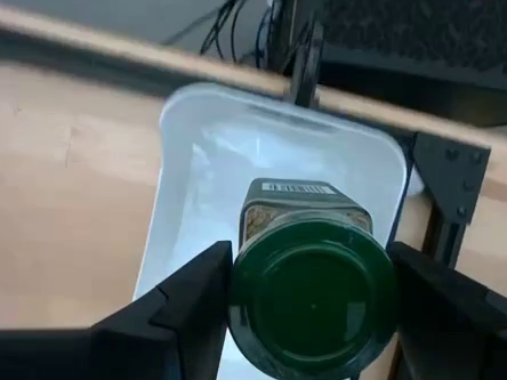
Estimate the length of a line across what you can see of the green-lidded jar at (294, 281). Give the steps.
Real size ~ 4.1 cm
Edges: (231, 279), (395, 286)
Size in the image = sqrt((395 - 231)**2 + (286 - 279)**2) = 164 px
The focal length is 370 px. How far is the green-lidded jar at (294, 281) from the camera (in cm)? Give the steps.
Depth = focal length * real size / size in the image = 370 * 4.1 / 164 = 9.2 cm
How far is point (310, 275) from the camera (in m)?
0.089
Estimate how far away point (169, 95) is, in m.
0.256
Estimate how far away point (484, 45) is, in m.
0.580
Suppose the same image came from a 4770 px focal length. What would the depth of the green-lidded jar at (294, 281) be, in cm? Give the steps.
Depth = focal length * real size / size in the image = 4770 * 4.1 / 164 = 119.2 cm
